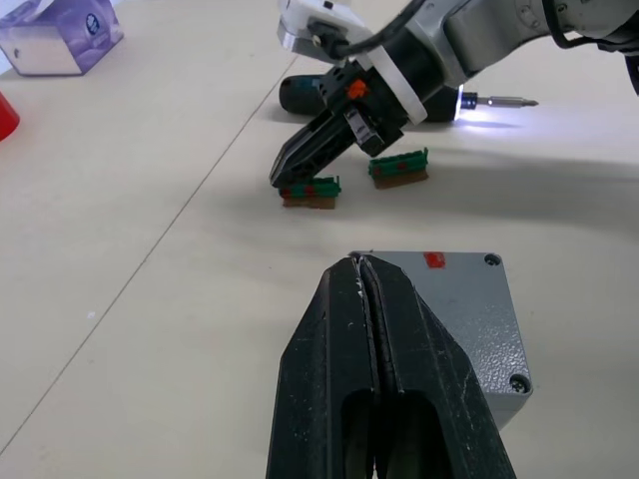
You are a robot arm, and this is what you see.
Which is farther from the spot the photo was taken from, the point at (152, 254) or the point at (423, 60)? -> The point at (152, 254).
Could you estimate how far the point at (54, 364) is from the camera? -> About 251 mm.
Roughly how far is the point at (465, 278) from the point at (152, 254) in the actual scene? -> About 229 mm.
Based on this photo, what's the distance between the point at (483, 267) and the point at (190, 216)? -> About 231 mm.
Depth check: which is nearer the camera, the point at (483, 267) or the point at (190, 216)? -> The point at (483, 267).
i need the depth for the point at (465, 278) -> About 173 mm.
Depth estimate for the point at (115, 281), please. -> About 289 mm.
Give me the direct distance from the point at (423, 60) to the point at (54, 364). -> About 300 mm.
